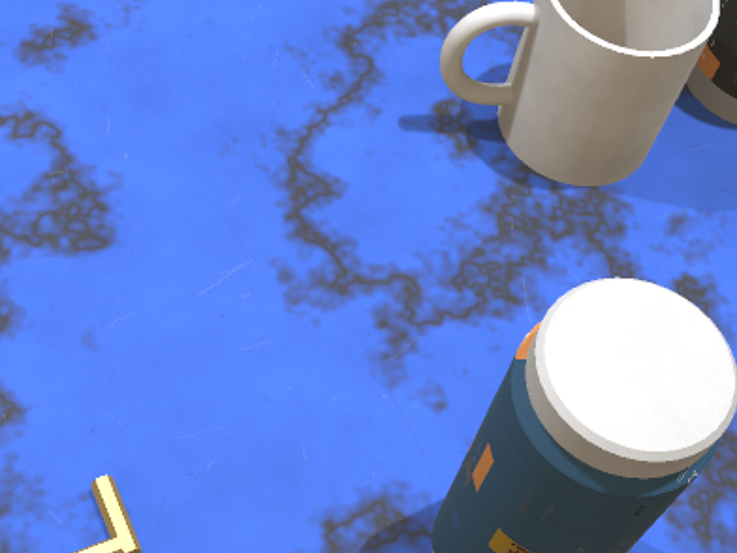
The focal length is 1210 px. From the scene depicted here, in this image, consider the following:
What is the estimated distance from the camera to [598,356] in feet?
1.084

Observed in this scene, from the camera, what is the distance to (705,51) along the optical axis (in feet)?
1.915

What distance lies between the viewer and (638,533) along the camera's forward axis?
0.365 m

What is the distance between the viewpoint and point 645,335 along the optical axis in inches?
13.23

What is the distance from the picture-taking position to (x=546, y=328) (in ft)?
1.094

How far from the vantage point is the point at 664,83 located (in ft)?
1.665

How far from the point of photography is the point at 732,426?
50.2cm

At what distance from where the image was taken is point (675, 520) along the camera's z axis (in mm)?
475

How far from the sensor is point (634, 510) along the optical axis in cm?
34.0
